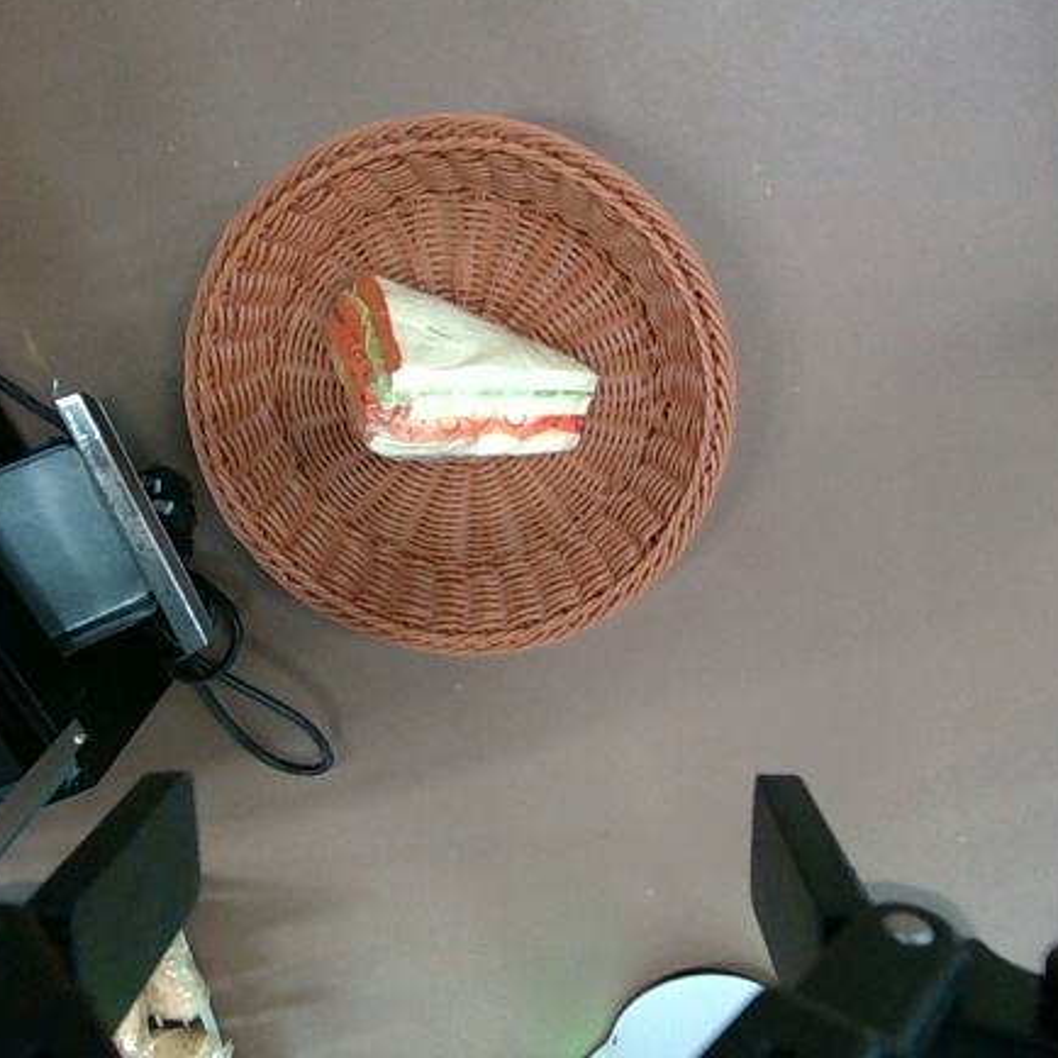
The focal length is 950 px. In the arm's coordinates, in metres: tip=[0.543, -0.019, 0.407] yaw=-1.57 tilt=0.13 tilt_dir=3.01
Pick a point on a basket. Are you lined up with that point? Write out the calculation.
Basket: at (483, 210)
Spot straight below the gripper: (535, 397)
Error right in the image ≈ -0.028 m
Error up in the image ≈ 0.092 m
Image right, in the arm's axes = (cos(yaw), sin(yaw)) = (cos(-1.57), sin(-1.57)) = (0.001, -1.000)
Image up, in the arm's axes = (-sin(yaw), cos(yaw)) = (1.000, 0.001)
Move = error right × image right + error up × image up = -0.028 × (0.001, -1.000) + 0.092 × (1.000, 0.001) = (0.092, 0.028) m
Goal = tip + move = (0.543, -0.019) + (0.092, 0.028) = (0.635, 0.009) m
Distance to move = √(0.092² + 0.028²) = 0.096 m
Lined up (within 0.02 m)? 0.096 ≥ 0.02, so no
